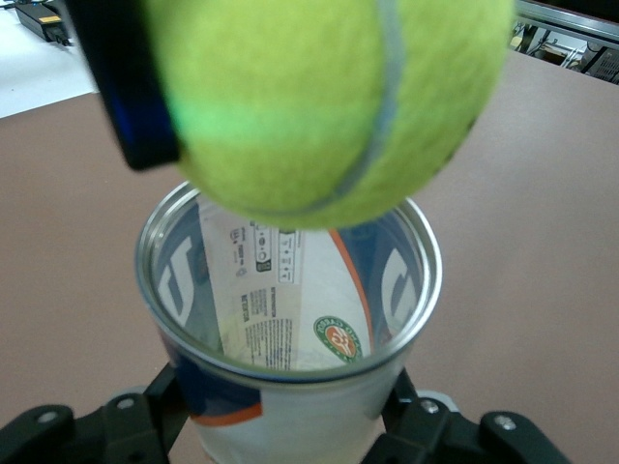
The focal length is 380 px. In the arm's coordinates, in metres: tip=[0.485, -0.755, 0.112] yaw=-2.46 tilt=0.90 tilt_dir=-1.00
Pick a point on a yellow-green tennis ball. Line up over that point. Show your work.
Yellow-green tennis ball: pixel (316, 110)
Spot straight below the gripper: (276, 455)
Error right in the image ≈ -0.003 m
Error up in the image ≈ -0.015 m, ignoring height (the point only appears above the landing spot because of the viewpoint)
Image right, in the arm's axes = (cos(yaw), sin(yaw)) = (cos(-2.46), sin(-2.46)) = (-0.777, -0.630)
Image up, in the arm's axes = (-sin(yaw), cos(yaw)) = (0.630, -0.777)
Move = error right * image right + error up * image up = -0.003 * (-0.777, -0.630) + (-0.015) * (0.630, -0.777) = (-0.007, 0.014) m
New position = tip + move = (0.485, -0.755) + (-0.007, 0.014) = (0.478, -0.741) m
Distance to move = sqrt((-0.007)^2 + 0.014^2) = 0.016 m
Already lined up (within 0.02 m)? 0.016 < 0.02, so yes
